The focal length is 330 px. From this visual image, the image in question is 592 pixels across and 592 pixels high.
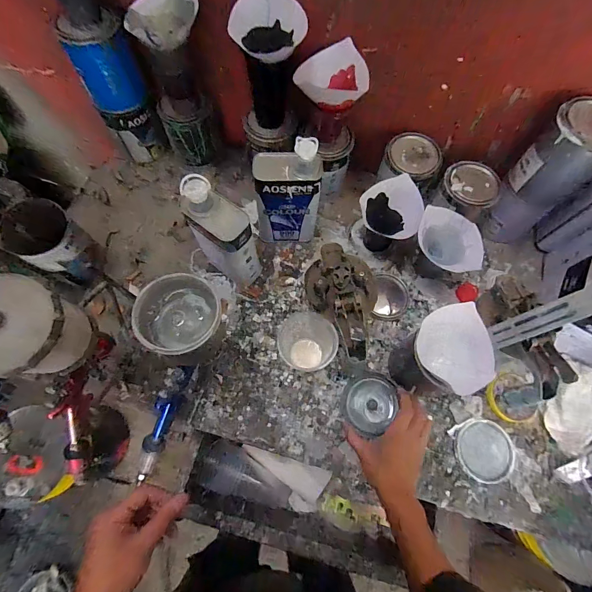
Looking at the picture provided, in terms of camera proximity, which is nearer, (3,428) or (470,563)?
(3,428)

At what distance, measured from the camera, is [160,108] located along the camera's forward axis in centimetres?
64.9

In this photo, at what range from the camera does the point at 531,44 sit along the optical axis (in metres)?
0.477

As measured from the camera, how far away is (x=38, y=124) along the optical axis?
0.937 meters

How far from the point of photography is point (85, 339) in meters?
0.407

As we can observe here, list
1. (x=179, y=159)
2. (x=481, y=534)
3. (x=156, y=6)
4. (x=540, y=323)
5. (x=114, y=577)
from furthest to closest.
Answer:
(x=481, y=534) > (x=179, y=159) > (x=156, y=6) > (x=540, y=323) > (x=114, y=577)

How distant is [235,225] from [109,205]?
1.268 feet

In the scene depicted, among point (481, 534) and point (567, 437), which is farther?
point (481, 534)

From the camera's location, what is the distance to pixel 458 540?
3.683 feet

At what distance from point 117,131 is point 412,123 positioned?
58.6cm

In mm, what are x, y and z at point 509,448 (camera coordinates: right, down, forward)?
(357, 255, 547)

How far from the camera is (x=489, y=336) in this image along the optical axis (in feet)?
1.533

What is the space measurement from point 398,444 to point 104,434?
479mm

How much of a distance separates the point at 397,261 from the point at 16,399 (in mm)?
732

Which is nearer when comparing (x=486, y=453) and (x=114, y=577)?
(x=114, y=577)

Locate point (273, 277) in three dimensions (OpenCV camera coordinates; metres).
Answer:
(-0.044, -0.038, 0.662)

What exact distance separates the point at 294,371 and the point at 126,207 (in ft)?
1.676

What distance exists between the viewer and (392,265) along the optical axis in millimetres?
671

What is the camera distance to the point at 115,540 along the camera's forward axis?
0.328 metres

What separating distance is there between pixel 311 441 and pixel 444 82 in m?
0.649

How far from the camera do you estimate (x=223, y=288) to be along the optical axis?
645 millimetres

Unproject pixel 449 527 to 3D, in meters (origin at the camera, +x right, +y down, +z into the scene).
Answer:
(0.545, 0.819, 1.156)

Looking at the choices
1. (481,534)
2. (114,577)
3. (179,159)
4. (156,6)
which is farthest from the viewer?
(481,534)
